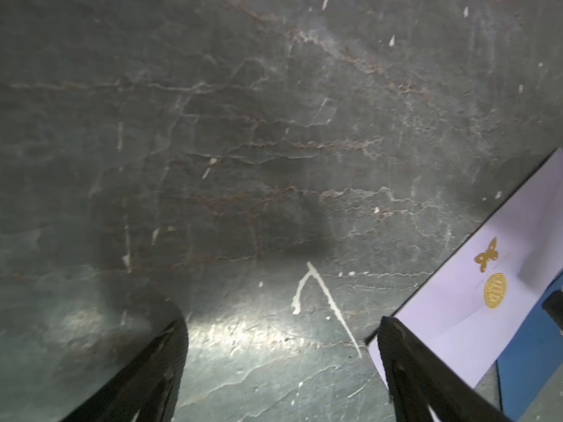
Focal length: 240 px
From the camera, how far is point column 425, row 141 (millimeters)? 132 millimeters
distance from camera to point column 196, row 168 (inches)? 3.5 inches
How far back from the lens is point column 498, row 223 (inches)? 6.8 inches
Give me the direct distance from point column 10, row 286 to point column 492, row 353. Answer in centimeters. 30.2 centimeters
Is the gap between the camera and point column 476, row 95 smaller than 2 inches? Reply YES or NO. NO
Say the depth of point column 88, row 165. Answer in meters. 0.077 meters
